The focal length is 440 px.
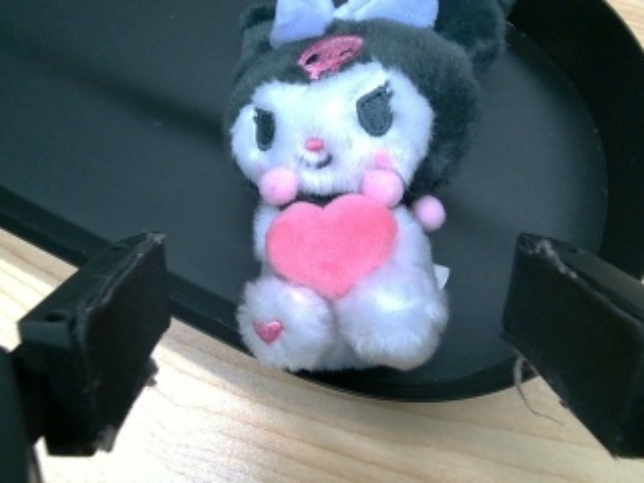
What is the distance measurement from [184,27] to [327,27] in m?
0.08

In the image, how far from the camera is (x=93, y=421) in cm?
6.8

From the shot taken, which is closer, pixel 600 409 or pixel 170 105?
pixel 600 409

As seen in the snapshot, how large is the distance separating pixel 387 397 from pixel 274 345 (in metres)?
0.04

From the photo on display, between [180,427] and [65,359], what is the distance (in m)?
0.09

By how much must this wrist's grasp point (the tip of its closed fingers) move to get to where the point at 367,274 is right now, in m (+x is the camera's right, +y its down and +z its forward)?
(0.007, 0.001, -0.013)

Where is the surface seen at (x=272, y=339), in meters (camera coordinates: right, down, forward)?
(-0.012, 0.023, 0.103)

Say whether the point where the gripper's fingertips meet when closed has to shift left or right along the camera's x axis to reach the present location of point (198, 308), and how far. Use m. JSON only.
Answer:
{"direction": "left", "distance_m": 0.046}

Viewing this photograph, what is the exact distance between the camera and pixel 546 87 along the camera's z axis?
0.16 metres

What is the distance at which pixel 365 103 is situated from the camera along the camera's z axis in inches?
4.34

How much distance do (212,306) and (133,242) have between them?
64mm

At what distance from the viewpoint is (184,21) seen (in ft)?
0.59

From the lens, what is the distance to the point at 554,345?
0.08 m

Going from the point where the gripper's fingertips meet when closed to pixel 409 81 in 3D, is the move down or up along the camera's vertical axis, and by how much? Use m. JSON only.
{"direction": "up", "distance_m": 0.046}

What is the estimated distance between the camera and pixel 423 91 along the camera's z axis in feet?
0.36

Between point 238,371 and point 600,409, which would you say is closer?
point 600,409

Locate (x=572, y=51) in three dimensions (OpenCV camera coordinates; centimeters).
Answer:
(8.8, -6.7, 15.7)

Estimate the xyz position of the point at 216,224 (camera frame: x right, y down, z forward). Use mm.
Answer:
(-38, -6, 157)

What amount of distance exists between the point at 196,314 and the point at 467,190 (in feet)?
0.34

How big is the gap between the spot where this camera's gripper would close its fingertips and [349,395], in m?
0.05

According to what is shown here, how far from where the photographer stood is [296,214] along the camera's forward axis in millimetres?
106

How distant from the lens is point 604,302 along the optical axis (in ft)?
0.23

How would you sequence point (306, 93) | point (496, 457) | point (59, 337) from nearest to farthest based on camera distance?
point (59, 337), point (306, 93), point (496, 457)

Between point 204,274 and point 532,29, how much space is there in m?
0.15

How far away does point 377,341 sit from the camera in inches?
3.78

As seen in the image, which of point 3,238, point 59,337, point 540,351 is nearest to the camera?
point 59,337
